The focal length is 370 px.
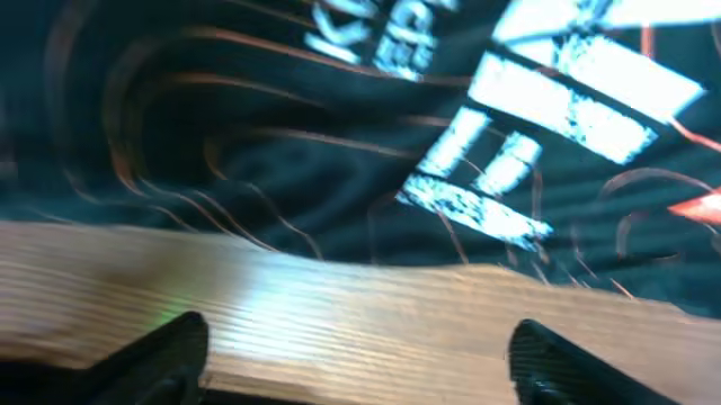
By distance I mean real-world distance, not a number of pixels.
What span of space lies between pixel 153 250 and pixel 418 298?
11.1 centimetres

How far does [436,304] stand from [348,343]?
51 millimetres

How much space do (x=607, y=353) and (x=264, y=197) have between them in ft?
0.667

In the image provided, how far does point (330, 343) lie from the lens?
18.5 cm

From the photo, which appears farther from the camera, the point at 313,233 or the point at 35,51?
the point at 313,233

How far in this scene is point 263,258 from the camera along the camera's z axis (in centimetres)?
14.6

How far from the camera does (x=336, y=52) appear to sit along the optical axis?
9.7cm

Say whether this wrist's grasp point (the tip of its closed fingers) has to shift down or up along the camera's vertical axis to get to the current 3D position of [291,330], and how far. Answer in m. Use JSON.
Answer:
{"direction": "down", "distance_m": 0.028}

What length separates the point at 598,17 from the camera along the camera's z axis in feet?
0.303

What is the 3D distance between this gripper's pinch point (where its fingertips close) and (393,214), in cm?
4.9

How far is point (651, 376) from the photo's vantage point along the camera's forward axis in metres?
0.217

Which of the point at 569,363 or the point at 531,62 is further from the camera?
the point at 531,62

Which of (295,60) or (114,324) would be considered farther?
(114,324)

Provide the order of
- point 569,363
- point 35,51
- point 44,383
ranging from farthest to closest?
point 44,383 → point 35,51 → point 569,363

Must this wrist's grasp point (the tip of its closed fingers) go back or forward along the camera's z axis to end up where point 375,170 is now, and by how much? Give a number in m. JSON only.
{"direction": "forward", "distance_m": 0.025}

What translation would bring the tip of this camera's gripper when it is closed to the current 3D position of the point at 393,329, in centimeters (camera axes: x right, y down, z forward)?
(1.6, 2.8, 8.4)

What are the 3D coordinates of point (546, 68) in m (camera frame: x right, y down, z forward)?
(0.051, -0.038, 0.100)

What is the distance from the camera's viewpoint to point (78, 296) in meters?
0.157

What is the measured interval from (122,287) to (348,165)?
4.51 inches

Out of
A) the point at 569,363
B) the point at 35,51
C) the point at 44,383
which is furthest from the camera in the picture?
the point at 44,383

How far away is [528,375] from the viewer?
0.086 metres

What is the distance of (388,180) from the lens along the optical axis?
123 mm

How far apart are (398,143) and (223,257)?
0.273 ft

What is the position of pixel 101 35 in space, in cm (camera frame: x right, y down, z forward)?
(-6.7, -4.3, 9.3)

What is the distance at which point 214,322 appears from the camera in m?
0.172

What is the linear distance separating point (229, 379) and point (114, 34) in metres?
0.182

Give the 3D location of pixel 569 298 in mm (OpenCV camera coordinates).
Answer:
(96, 44, 168)
